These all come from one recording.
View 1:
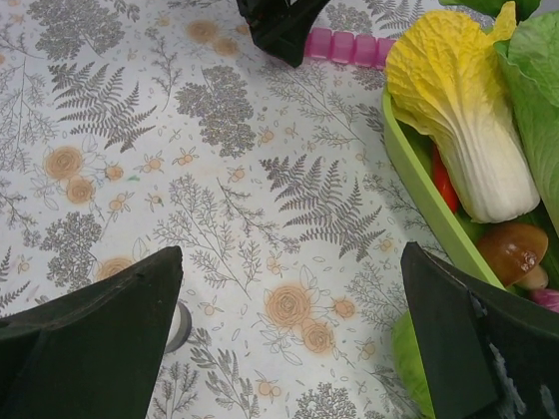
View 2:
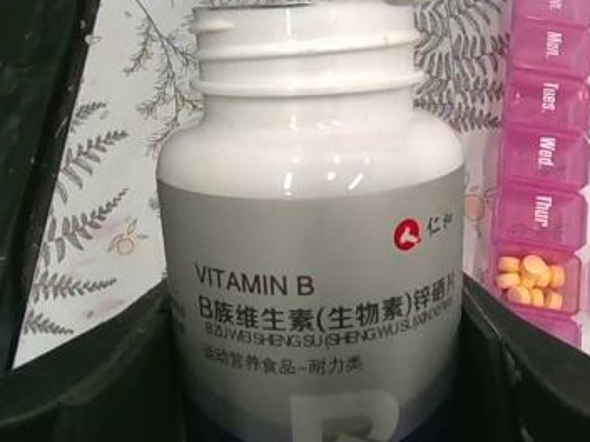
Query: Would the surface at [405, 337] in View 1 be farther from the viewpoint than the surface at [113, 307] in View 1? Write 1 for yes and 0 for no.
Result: 1
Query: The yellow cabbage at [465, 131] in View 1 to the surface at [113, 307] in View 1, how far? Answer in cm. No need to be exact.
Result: around 34 centimetres
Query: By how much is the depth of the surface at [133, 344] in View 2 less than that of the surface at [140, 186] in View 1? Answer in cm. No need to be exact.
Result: 33 centimetres
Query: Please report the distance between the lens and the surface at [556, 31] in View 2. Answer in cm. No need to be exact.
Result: around 31 centimetres
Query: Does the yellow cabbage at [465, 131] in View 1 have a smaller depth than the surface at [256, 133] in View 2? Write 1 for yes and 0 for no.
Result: 0
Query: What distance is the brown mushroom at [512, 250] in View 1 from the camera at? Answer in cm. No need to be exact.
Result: around 34 centimetres
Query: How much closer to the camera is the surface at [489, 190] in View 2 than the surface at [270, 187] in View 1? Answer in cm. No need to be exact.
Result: 13 centimetres
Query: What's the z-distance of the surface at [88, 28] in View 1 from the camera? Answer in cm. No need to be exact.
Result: around 50 centimetres
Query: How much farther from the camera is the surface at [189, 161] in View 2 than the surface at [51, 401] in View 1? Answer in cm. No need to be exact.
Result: 2 centimetres
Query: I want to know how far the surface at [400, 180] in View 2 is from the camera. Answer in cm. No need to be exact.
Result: around 9 centimetres
